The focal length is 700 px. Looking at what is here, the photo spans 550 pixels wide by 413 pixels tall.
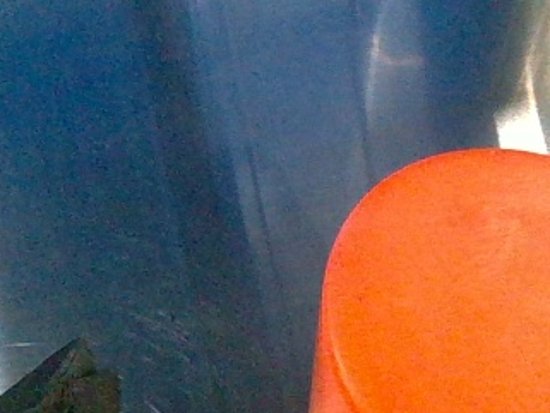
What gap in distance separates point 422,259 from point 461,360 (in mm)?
12

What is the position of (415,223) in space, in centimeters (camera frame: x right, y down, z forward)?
(1.5, 0.2, 7.3)

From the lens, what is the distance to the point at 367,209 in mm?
76

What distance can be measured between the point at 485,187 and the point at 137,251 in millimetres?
127

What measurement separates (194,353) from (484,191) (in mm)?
104

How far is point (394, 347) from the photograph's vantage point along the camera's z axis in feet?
0.208

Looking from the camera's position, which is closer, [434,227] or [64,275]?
[434,227]

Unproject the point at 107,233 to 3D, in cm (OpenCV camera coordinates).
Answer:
(-4.5, 0.7, 19.2)

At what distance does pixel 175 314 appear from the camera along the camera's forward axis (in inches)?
6.77

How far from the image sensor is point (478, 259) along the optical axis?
0.226 feet

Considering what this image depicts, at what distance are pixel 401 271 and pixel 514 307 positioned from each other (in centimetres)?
1.2

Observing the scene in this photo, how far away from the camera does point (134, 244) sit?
18.9cm

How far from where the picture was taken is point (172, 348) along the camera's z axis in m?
0.164

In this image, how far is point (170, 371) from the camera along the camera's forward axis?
16.0cm

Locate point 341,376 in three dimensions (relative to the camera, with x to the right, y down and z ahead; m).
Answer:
(0.006, 0.016, 0.063)

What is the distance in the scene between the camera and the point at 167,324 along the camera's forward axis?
170mm

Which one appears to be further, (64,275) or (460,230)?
(64,275)

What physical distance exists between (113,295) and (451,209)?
12.0 centimetres

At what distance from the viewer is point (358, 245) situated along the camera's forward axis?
0.236 feet
